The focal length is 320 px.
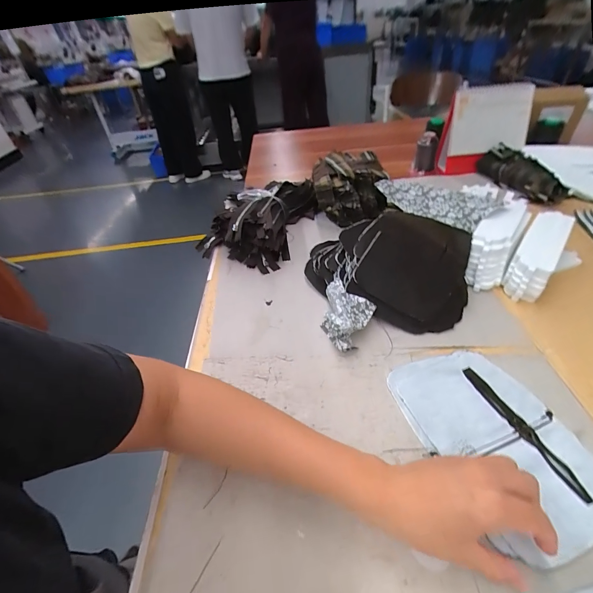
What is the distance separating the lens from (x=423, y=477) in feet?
0.827

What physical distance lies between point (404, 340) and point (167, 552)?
1.139 ft

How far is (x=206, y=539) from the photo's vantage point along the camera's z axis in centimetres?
28.3

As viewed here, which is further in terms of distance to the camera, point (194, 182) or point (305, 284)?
point (194, 182)

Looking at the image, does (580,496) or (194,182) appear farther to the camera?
(194,182)

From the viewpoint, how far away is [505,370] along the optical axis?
15.46 inches

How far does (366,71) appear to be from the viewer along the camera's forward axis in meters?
2.396

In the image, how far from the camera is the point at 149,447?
0.293 meters

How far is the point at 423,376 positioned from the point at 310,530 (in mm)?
211

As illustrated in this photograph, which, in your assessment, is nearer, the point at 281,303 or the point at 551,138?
the point at 281,303

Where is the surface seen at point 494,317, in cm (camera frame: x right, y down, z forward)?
(28.3, 3.0, 46.1)

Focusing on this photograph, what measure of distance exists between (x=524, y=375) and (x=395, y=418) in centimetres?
17.0

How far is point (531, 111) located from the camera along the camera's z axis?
0.727 meters

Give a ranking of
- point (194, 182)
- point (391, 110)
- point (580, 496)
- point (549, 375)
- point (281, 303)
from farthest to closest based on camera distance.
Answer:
point (194, 182)
point (391, 110)
point (281, 303)
point (549, 375)
point (580, 496)

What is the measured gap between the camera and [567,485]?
301mm

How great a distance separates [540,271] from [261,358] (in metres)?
0.401

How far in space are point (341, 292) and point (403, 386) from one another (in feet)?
0.497

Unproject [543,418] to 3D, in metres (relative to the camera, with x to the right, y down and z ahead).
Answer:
(0.265, 0.131, 0.346)

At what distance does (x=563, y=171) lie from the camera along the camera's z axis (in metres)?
0.666

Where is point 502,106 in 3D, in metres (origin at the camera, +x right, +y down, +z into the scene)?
(0.462, -0.426, 0.725)

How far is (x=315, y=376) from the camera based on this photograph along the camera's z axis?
16.16 inches

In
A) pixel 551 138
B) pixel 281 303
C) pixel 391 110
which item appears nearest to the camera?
pixel 281 303

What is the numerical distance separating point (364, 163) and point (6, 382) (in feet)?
2.246
